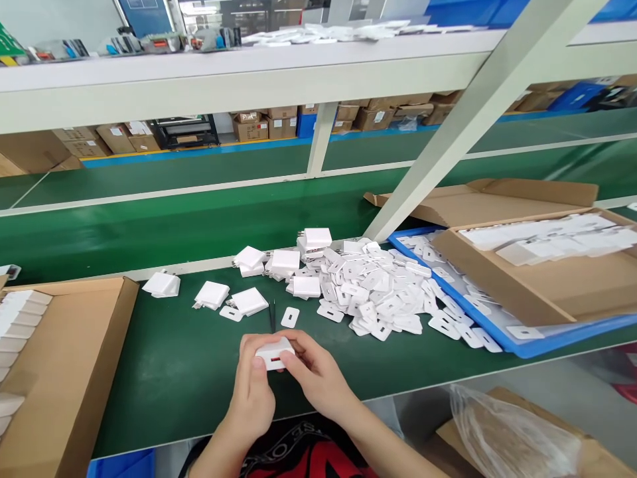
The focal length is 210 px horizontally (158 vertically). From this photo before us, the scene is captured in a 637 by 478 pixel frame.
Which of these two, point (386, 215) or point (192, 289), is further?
point (386, 215)

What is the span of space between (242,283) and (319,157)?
0.624 metres

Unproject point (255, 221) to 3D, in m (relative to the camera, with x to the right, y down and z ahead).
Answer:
(-0.210, -0.078, 0.683)

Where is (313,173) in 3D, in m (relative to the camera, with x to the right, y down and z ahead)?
(-0.025, -0.334, 0.844)

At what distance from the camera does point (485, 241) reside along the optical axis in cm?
58.6

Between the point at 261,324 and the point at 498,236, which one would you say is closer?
the point at 261,324

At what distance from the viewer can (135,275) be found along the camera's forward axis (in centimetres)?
40.7

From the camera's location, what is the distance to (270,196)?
0.759m

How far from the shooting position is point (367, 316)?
432 mm

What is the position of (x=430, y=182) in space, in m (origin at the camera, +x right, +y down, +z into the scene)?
(0.180, -0.127, 0.429)

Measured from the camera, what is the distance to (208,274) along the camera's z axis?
18.31 inches

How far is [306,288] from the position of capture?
424 millimetres

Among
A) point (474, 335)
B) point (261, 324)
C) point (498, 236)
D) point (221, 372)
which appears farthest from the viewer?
point (498, 236)

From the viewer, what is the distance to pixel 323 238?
0.464 m

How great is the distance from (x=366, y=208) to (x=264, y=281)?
505mm

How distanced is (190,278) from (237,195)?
0.449 m

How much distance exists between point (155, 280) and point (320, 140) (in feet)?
2.367

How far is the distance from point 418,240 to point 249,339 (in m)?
0.523

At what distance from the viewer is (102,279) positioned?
33.9 centimetres

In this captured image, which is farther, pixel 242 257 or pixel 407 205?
pixel 407 205

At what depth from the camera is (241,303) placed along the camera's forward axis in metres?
0.374

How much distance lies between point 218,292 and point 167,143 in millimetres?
3393

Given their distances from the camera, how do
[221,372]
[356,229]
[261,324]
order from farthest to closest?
[356,229], [261,324], [221,372]
